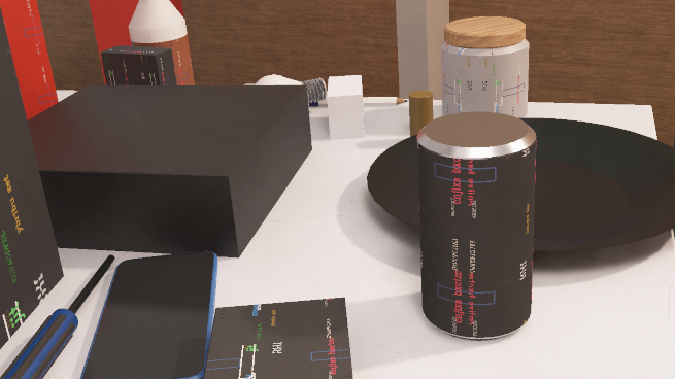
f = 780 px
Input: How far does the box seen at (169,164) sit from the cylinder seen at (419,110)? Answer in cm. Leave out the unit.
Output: 26.5
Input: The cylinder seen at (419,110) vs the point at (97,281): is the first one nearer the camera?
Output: nope
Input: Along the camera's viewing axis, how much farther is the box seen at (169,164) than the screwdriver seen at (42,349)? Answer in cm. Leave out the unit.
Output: 11.7
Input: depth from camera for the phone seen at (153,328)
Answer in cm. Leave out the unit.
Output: 48.4
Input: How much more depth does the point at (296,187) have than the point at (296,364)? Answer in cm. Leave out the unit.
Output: 27.3
